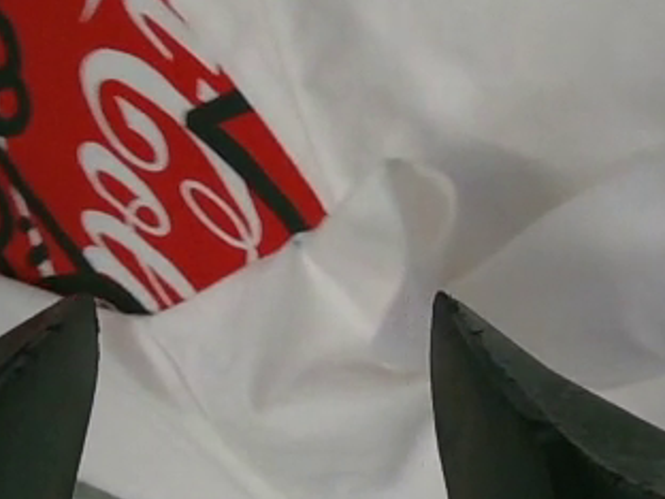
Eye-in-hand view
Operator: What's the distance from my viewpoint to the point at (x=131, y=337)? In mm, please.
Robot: 296
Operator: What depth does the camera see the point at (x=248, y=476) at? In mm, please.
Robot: 294
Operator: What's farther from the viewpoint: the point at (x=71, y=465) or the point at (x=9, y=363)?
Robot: point at (x=71, y=465)
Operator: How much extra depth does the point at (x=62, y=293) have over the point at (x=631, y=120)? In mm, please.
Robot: 94
